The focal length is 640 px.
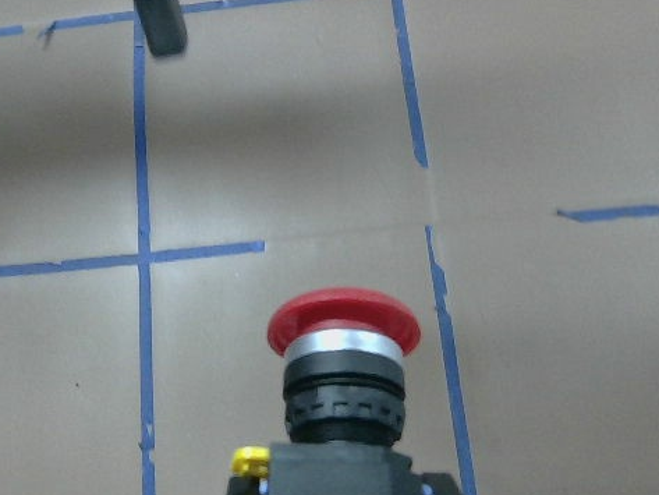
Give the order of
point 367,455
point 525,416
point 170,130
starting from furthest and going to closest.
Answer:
point 170,130 → point 525,416 → point 367,455

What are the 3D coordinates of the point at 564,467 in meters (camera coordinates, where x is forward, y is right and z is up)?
(0.468, 0.170, -0.160)

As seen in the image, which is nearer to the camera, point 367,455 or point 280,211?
point 367,455

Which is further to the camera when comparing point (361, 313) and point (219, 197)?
point (219, 197)

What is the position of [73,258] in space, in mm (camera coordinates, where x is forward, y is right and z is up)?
(532, -216, -9)

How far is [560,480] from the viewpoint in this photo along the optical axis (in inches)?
18.32

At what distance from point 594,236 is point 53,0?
532mm

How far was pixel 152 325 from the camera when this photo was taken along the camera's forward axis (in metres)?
0.512

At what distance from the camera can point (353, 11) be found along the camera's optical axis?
1.945 feet

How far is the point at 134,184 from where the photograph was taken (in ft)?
1.805

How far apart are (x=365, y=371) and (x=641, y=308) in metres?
0.408

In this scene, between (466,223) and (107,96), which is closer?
(466,223)

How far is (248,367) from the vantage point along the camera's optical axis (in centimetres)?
49.9

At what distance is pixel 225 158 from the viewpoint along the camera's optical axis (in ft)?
1.817

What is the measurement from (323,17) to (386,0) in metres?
0.058

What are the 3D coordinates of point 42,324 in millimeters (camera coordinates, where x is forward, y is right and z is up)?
(516, -236, -63)

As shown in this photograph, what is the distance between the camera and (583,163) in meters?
0.538

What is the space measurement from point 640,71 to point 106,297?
48.5 centimetres

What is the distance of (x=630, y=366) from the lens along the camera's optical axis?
48.8 cm

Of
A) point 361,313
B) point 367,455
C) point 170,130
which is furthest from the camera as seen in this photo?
point 170,130

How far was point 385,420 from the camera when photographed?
15.8cm

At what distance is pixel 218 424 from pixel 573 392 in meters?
0.268

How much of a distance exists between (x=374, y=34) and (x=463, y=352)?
291 mm
